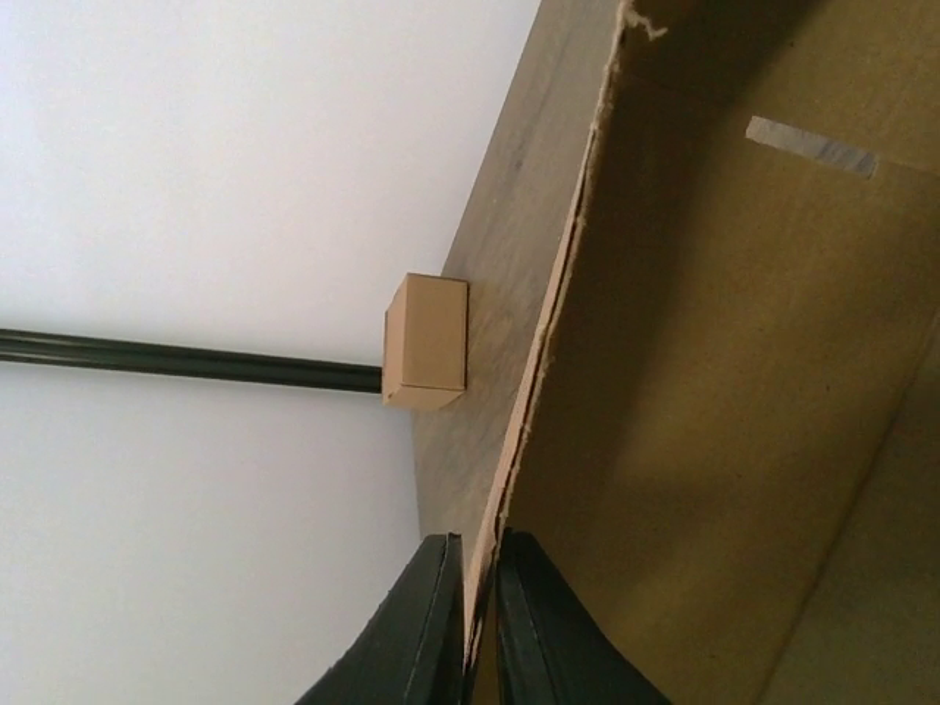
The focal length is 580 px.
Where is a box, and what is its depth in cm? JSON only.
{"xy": [426, 316], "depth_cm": 54.3}
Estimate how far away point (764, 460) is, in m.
0.137
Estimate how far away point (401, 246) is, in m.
0.677
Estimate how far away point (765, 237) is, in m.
0.134
